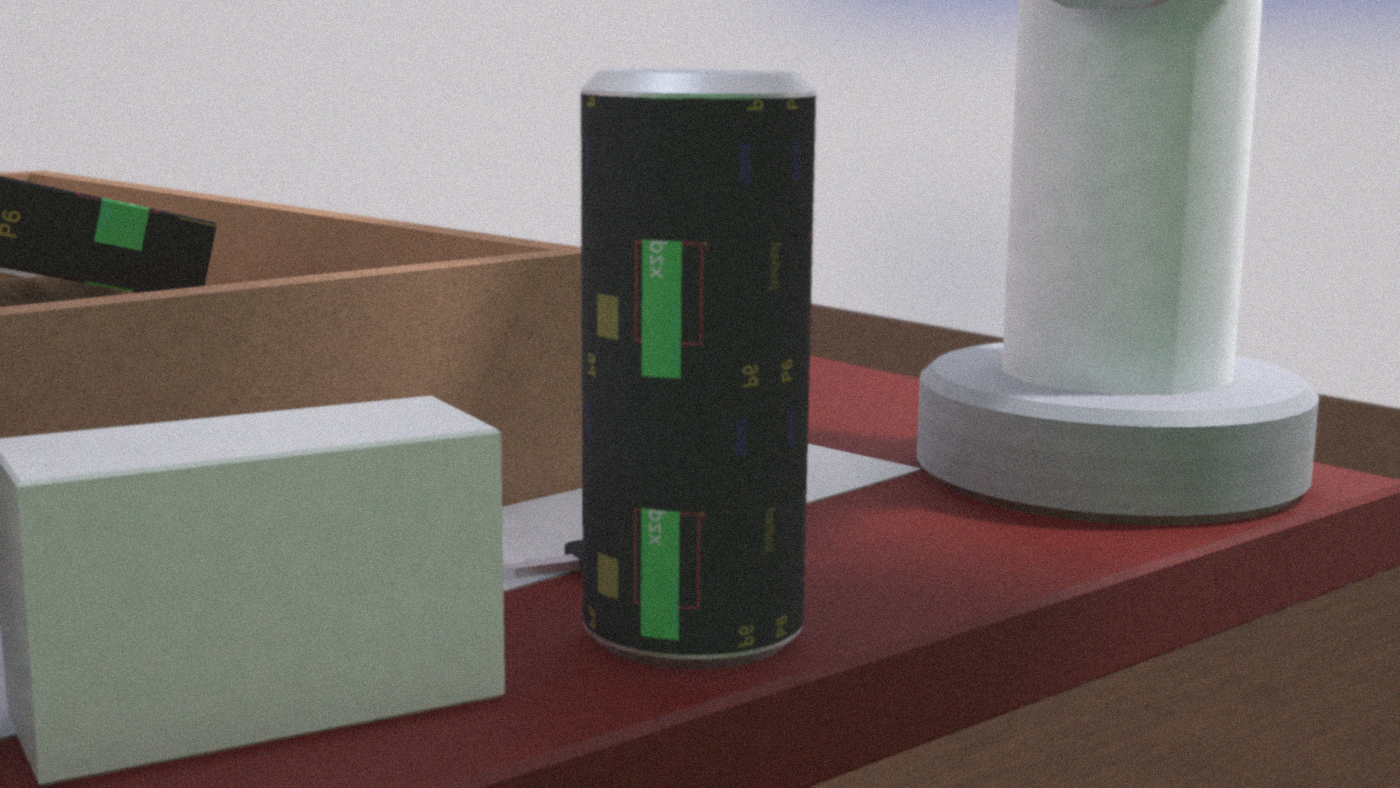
[request] Measure the width of the can at pixel <695, 361> from the image. Give it in mm. A rough figure will do.
[reply] 51 mm
[request] real length of the can at pixel <695, 361>? Give it in mm. A rough figure will do.
[reply] 133 mm
[request] What's the depth of the block at pixel <246, 579> in this frame? Give it in mm. A rough figure will do.
[reply] 338 mm
[request] Where along the depth axis is the can at pixel <695, 361>, counting from the camera? Give it in mm. A rough figure will do.
[reply] 373 mm
